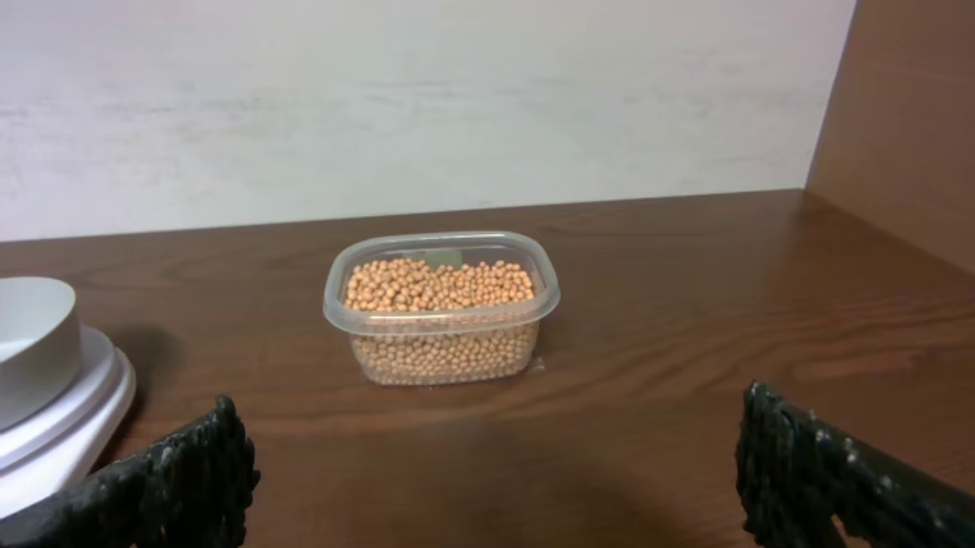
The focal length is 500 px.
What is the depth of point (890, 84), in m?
0.575
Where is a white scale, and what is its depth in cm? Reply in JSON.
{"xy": [52, 446], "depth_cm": 27.8}
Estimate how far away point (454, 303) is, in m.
0.351
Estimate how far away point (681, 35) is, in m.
0.581
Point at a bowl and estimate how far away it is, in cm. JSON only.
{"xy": [35, 370], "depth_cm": 26.7}
